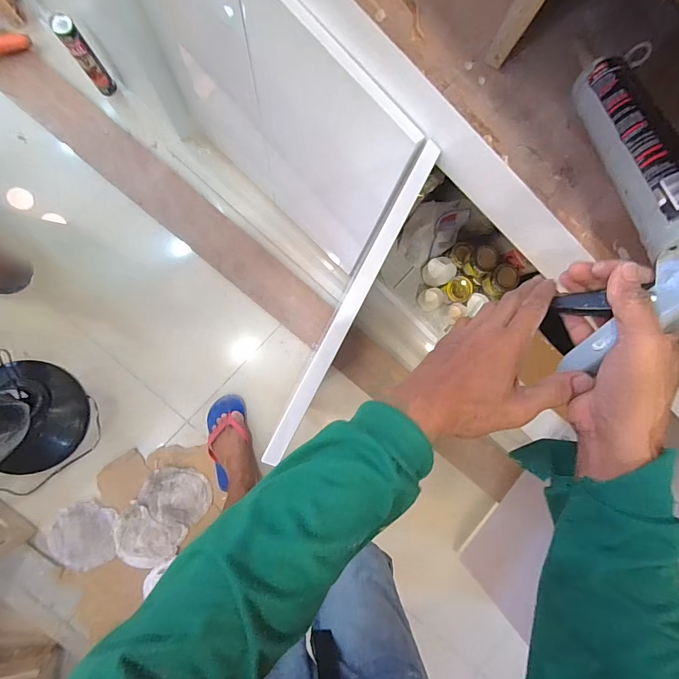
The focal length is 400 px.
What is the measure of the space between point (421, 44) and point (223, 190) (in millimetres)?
832

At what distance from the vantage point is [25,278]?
1.12 metres

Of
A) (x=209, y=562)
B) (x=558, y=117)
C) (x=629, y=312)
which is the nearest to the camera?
(x=209, y=562)

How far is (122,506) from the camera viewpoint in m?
1.10

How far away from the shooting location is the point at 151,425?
115.9 centimetres

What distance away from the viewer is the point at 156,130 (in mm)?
1167

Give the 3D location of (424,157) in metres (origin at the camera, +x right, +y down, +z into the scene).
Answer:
(0.103, -0.217, 0.476)

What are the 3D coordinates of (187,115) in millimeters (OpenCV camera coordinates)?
(-400, -595, 1114)

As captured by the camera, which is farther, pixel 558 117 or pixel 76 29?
pixel 76 29

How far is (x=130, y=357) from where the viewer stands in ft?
3.92

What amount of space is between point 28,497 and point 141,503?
28.3cm

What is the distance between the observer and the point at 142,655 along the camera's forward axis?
7.75 inches

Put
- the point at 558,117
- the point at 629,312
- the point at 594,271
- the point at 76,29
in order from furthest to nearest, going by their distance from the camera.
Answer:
the point at 76,29 > the point at 558,117 > the point at 594,271 > the point at 629,312

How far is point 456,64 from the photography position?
42.6 cm

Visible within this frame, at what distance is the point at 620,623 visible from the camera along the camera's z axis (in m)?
0.23

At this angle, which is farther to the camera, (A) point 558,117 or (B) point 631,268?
(A) point 558,117

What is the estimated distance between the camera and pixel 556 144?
16.89 inches

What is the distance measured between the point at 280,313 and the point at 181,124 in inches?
21.79

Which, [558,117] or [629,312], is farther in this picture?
[558,117]

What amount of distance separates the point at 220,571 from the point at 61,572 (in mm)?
1168

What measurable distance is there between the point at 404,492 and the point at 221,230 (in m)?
1.01

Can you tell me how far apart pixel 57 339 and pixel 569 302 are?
1.25 m

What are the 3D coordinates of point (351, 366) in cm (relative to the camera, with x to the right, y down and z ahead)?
(3.8, 8.1, 117.3)
